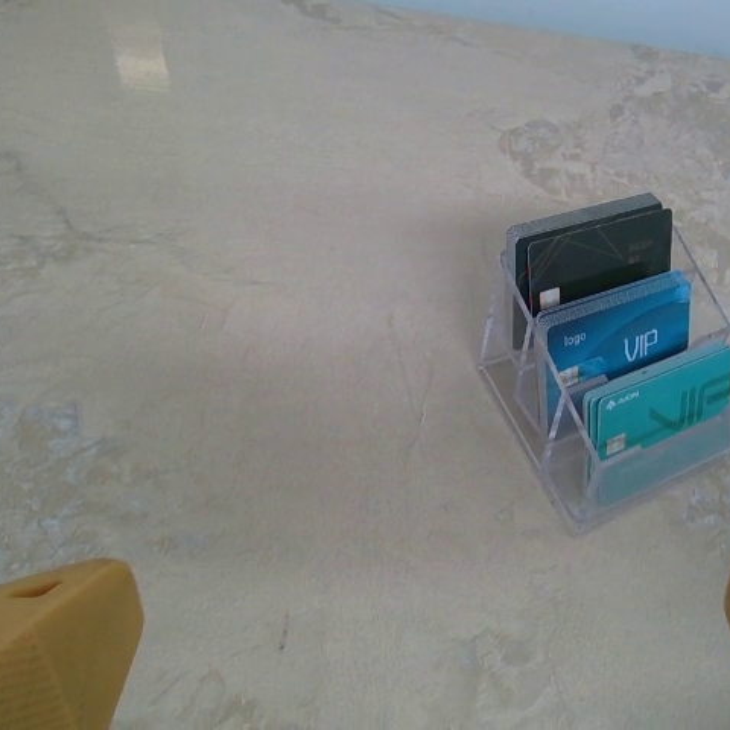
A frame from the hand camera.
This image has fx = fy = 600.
Q: Relative to the teal card at (663,403), is the camera's pointing error a rightward one?
A: no
Q: If this photo were rotated 90 degrees clockwise, would the blue card at (618,335) end up nearer the bottom or top?
A: bottom
Q: Splitting the photo into two halves along a vertical line through the gripper, is the blue card at (618,335) found in the right or left part?
A: right
